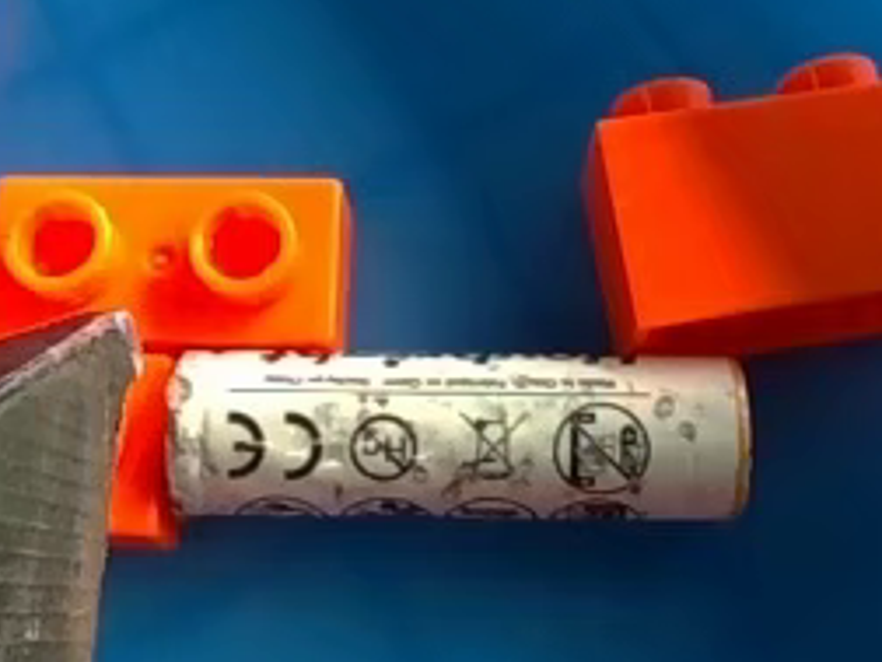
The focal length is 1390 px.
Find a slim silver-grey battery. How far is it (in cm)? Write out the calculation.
Position in the image: (278, 429)
Edge pixels: (173, 434), (747, 439)
Size in pixels = √((747 − 173)² + (439 − 434)²) = 574 px
Real size ≈ 4.6 cm
Depth = focal length × real size ÷ size in pixels = 1390 × 4.6 ÷ 574 = 11.1 cm
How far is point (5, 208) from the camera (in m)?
0.117
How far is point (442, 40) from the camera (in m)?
0.133
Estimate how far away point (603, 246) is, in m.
0.122
